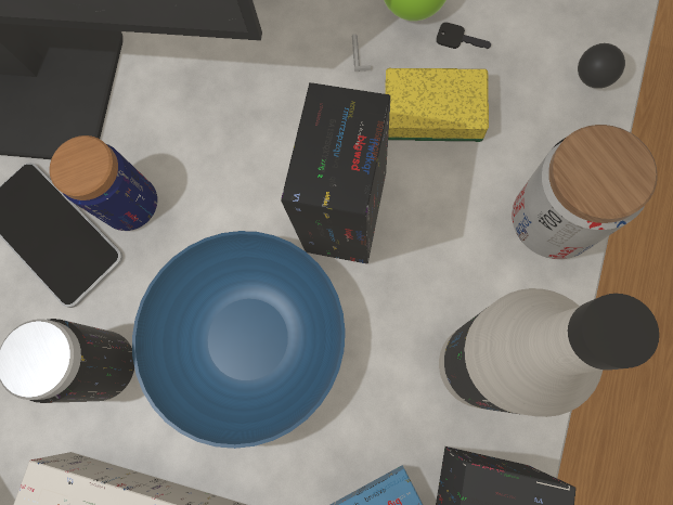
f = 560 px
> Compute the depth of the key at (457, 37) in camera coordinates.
Roughly 23.5 in.
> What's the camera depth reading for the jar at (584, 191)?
Roughly 16.6 in.
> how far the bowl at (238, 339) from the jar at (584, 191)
Roughly 12.8 in.
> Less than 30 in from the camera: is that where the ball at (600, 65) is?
Yes.
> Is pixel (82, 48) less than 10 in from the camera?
No.
